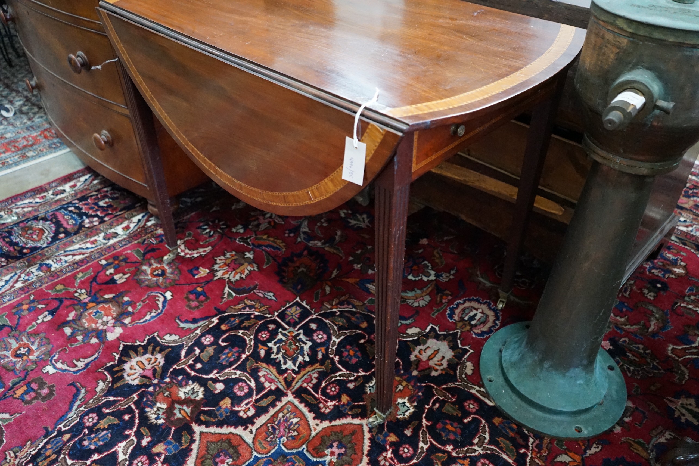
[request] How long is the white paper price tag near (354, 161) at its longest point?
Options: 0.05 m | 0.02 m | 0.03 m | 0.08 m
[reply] 0.08 m
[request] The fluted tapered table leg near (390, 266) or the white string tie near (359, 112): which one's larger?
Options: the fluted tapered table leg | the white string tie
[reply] the fluted tapered table leg
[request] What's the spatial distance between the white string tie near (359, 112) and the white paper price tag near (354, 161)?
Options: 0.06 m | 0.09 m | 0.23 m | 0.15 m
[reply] 0.09 m
